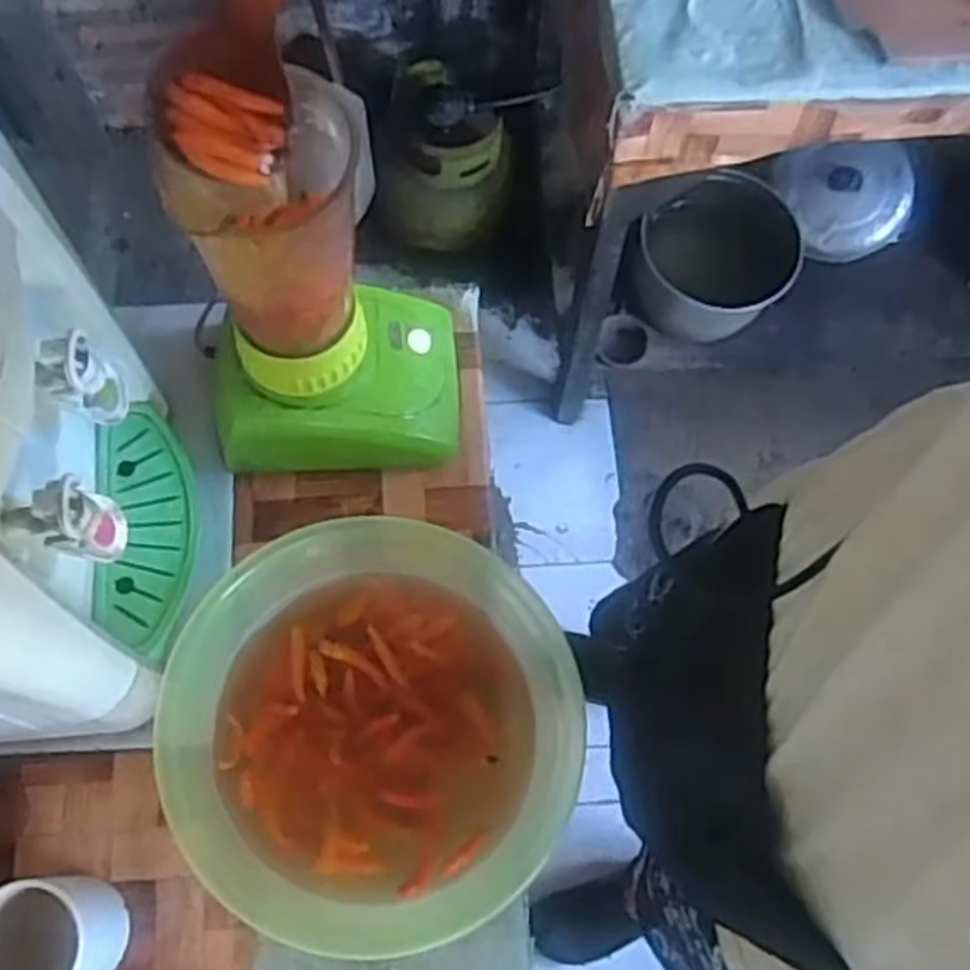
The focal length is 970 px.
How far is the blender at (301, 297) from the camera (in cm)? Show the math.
Edges: (291, 66), (389, 470)
Actual size ~ 30.3 cm
Apparent size = sqrt((389 - 291)**2 + (470 - 66)**2) = 416 px
Depth = focal length * actual size / apparent size = 970 * 30.3 / 416 = 70.7 cm
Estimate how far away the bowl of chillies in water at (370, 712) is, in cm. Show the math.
Edges: (368, 516), (368, 960)
Actual size ~ 32.7 cm
Apparent size = 960 - 516 = 444 px
Depth = focal length * actual size / apparent size = 970 * 32.7 / 444 = 71.4 cm
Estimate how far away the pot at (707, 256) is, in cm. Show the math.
Edges: (630, 259), (804, 258)
Actual size ~ 27.3 cm
Apparent size = sqrt((804 - 630)**2 + (259 - 258)**2) = 174 px
Depth = focal length * actual size / apparent size = 970 * 27.3 / 174 = 152.2 cm
